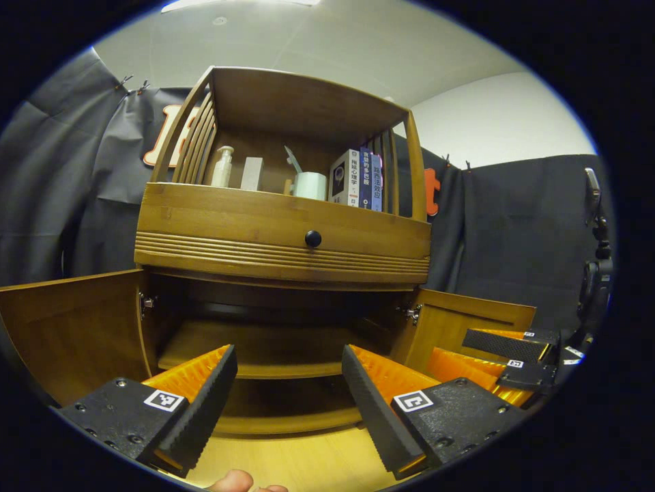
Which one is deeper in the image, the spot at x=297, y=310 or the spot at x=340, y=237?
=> The spot at x=297, y=310
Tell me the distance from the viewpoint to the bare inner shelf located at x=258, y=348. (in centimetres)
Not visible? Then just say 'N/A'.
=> 41.6 centimeters
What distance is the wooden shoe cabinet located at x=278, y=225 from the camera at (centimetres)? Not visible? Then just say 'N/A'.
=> 30.5 centimeters
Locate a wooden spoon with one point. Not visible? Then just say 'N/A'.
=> N/A
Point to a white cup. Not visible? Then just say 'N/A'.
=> x=310, y=185
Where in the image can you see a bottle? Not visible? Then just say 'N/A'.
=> x=222, y=167
